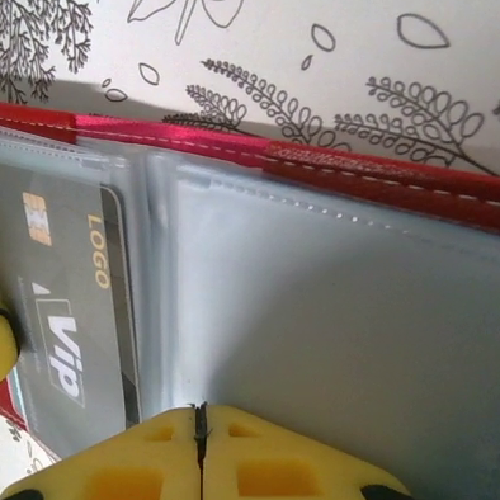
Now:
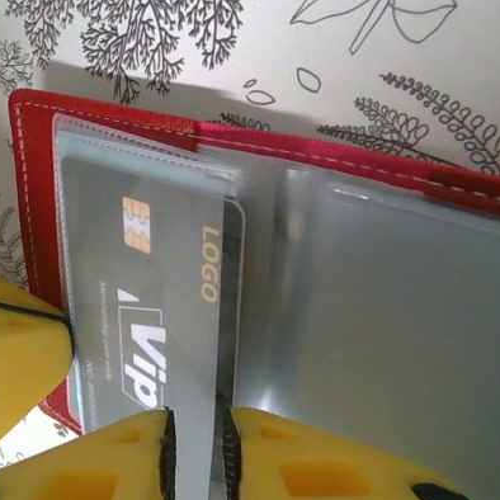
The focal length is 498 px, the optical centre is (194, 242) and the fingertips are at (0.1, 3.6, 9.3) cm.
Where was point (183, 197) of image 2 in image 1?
[69, 188]
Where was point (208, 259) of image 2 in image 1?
[96, 247]
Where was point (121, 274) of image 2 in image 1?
[32, 268]
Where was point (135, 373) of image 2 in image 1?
[58, 364]
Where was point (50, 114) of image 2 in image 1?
out of view
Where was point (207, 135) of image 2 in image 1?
[82, 127]
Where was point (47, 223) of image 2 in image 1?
out of view
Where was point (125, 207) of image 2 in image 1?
[25, 202]
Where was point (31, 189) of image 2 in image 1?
out of view
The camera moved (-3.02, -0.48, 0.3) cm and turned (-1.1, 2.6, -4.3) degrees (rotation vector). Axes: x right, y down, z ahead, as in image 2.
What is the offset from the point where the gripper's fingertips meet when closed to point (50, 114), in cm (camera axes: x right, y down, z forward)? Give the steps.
Same point in image 1: out of view, so can't triangulate
Estimated depth ≈ 11.9 cm
Right of the camera = (x - centre x) * depth / focal length = (50 - 194) * 11.9 / 498 = -3.4 cm
Down from the camera = (y - centre y) * depth / focal length = (114 - 242) * 11.9 / 498 = -3.1 cm
Offset = (right, down, depth) - fingertips = (-3.4, -3.1, 11.9) - (0.1, 3.6, 9.3) = (-3.5, -6.7, 2.6) cm
Would closing now pinch that exact spot? no
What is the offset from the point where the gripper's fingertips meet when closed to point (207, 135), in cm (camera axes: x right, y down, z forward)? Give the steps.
Same point in image 1: (82, 127)
Lens distortion: small
Without the rotation = (82, 127) rotated by (1.1, -2.6, 4.3) degrees = (67, 106)
Shift in x = 67 - 207 = -140 px
Pixels from centre = 67 - 194 = -127 px
Depth = (focal length * move right - pixels from centre * move ahead) / shift = (498 * (-3.02) - (-127) * 0.3) / (-140) = (-1503.96 - (-38.1)) / (-140) = -1465.86 / (-140) = 10.5 cm
Right of the camera = (x - centre x) * depth / focal length = (207 - 194) * 10.5 / 498 = 0.3 cm
Down from the camera = (y - centre y) * depth / focal length = (135 - 242) * 10.5 / 498 = -2.3 cm
Offset = (right, down, depth) - fingertips = (0.3, -2.3, 10.5) - (0.1, 3.6, 9.3) = (0.2, -5.9, 1.2) cm
Would closing now pinch that exact spot? no
